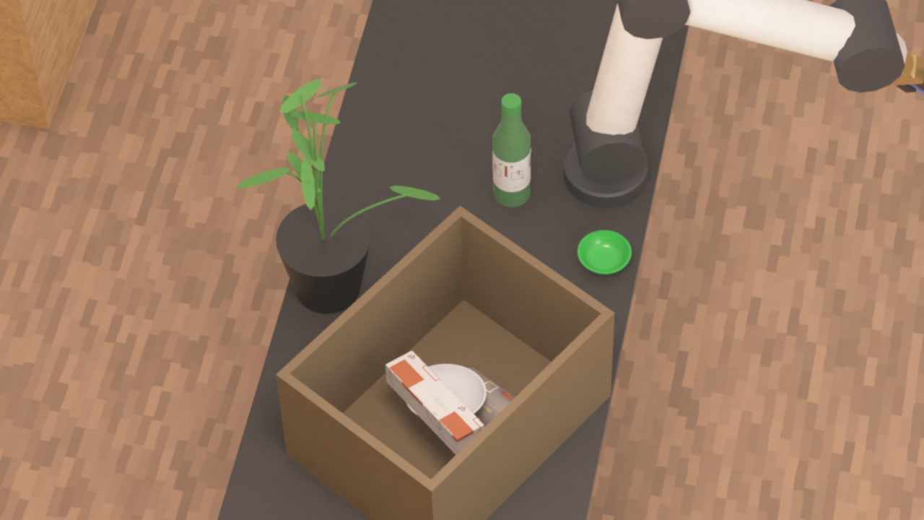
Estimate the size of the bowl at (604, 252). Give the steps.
Actual span ≈ 8.4 cm
Endpoints: (577, 252), (631, 252)
Span in pixels = 631 - 577 = 54 px
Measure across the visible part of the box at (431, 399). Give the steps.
Actual span ≈ 5.8 cm
Endpoints: (417, 413), (445, 386)
Span in pixels = √((445 - 417)² + (413 - 386)²) = 39 px
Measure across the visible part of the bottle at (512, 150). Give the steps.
Actual span ≈ 5.9 cm
Endpoints: (492, 150), (530, 150)
Span in pixels = 530 - 492 = 38 px
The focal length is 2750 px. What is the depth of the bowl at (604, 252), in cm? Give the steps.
Depth = focal length · actual span / span in pixels = 2750 · 8.4 / 54 = 427.8 cm
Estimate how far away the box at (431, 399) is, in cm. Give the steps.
Depth = focal length · actual span / span in pixels = 2750 · 5.8 / 39 = 409.0 cm
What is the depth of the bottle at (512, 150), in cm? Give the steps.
Depth = focal length · actual span / span in pixels = 2750 · 5.9 / 38 = 427.0 cm
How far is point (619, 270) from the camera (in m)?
4.28
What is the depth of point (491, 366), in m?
4.21
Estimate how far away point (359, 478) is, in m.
3.98
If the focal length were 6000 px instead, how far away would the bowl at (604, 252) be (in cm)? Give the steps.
Depth = focal length · actual span / span in pixels = 6000 · 8.4 / 54 = 933.3 cm
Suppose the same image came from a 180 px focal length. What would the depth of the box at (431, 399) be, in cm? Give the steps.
Depth = focal length · actual span / span in pixels = 180 · 5.8 / 39 = 26.8 cm
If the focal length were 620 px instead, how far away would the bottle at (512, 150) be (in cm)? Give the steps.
Depth = focal length · actual span / span in pixels = 620 · 5.9 / 38 = 96.3 cm
